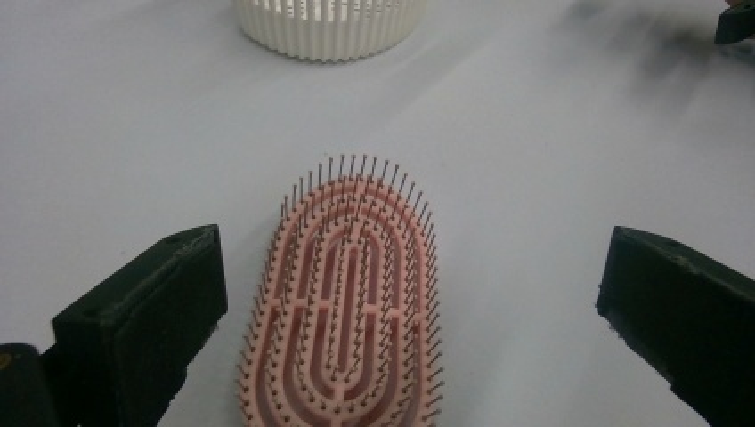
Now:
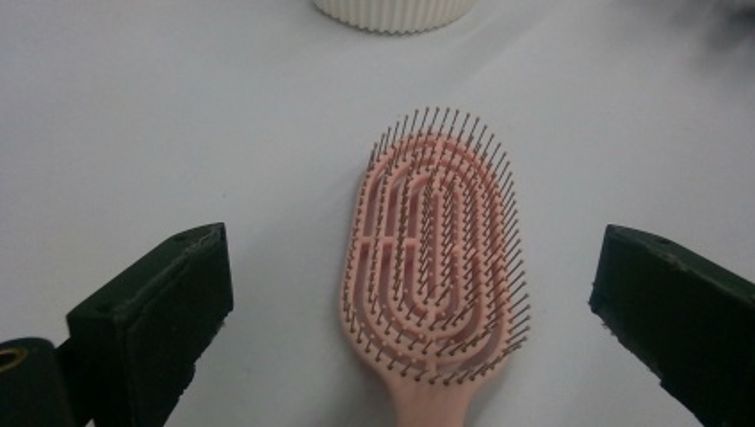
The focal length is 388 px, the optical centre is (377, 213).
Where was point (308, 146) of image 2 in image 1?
[222, 193]
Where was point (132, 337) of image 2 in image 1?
on the gripper
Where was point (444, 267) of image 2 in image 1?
[357, 334]
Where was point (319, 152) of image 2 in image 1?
[234, 199]
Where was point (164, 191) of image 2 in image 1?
[50, 252]
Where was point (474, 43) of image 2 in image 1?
[411, 71]
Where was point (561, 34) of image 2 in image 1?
[501, 60]
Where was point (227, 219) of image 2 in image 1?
hidden
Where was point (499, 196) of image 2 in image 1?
[424, 245]
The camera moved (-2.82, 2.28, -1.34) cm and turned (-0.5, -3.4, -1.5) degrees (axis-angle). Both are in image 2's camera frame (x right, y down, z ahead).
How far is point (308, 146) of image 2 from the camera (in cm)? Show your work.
Same point in image 1: (222, 193)
Lens distortion: small
With the camera's turn undone = (222, 193) rotated by (0.5, 3.4, 1.5) degrees = (249, 186)
Parallax in x = 249 - 308 = -59 px
Pixels from centre = 249 - 377 = -128 px
Depth = (focal length · move right - pixels from centre · move ahead) / parallax = (388 · (-2.82) - (-128) · (-1.34)) / (-59) = (-1094.16 - 171.52) / (-59) = -1265.68 / (-59) = 21.5 cm
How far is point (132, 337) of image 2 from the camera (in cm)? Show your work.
Same point in image 1: it moves with the camera, so can't triangulate
Depth by eye ≈ 5.8 cm
